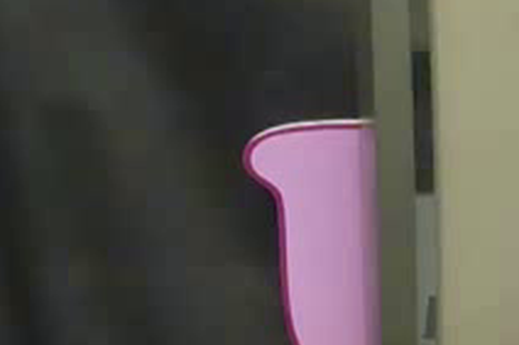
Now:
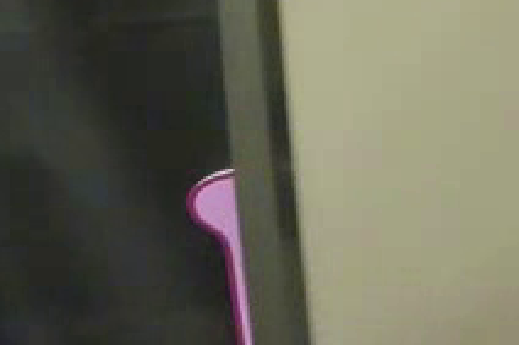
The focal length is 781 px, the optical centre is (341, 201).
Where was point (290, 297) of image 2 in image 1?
[420, 249]
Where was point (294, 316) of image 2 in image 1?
[423, 269]
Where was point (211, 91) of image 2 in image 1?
[274, 48]
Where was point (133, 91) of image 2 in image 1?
[195, 44]
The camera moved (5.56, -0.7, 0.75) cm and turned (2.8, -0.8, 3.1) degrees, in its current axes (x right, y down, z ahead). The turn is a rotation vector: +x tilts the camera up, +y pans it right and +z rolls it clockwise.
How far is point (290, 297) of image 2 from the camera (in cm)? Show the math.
Same point in image 1: (420, 249)
Lens distortion: too large to triangulate
Estimated depth: about 29.2 cm
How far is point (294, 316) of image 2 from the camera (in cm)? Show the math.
Same point in image 1: (423, 269)
Lens distortion: too large to triangulate
Estimated depth: about 29.3 cm
